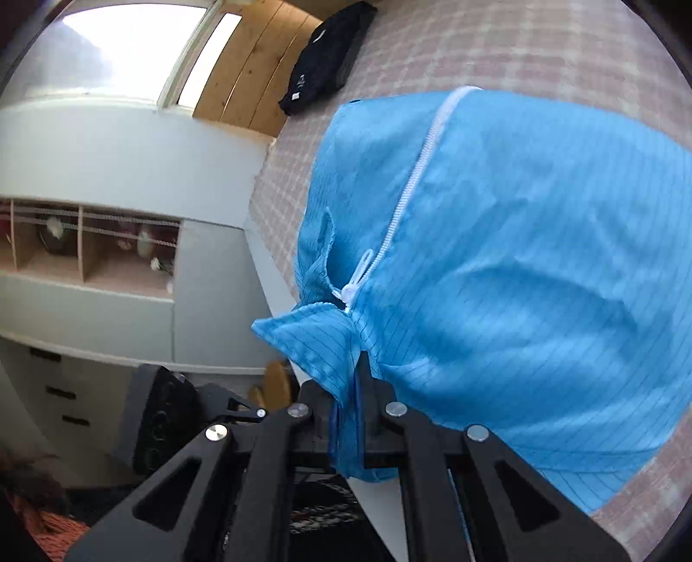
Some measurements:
[request] Estimate how far the zipper @ (414, 182) lies from the point at (438, 334) in the physical scene.
[A] 2.4 in
[B] 6.9 in
[C] 4.9 in
[D] 3.4 in
[reply] D
[request] Depth to the zipper @ (414, 182), please.
[A] 16.4 in
[B] 9.6 in
[C] 5.6 in
[reply] C
[request] What depth would a depth sensor at the camera report for the point at (402, 148)?
[A] 20.5 in
[B] 13.6 in
[C] 9.1 in
[D] 6.0 in
[reply] D
[request] the depth at the point at (438, 334)?
[A] 4.7 in
[B] 3.2 in
[C] 7.0 in
[reply] A
